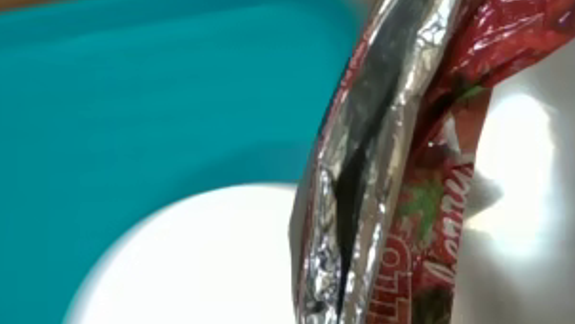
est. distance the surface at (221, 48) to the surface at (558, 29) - 24 cm
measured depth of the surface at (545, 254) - 26 cm
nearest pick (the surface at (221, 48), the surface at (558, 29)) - The surface at (558, 29)
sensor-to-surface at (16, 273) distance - 33 cm
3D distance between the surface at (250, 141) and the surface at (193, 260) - 6 cm
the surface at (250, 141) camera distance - 30 cm
